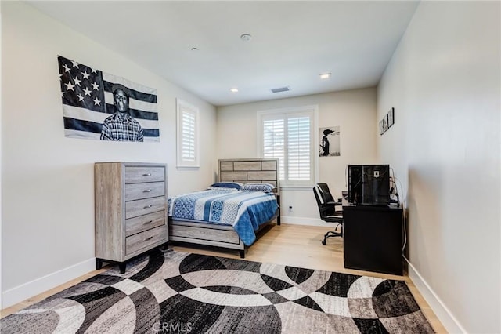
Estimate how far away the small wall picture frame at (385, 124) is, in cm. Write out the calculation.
Edges: (385, 115), (385, 131)
Physical span ≈ 24.6 cm
Span in pixels = 131 - 115 = 16 px
Focal length ≈ 240 px
Distance from the camera = focal length × physical span / span in pixels = 240 × 24.6 / 16 = 369.0 cm
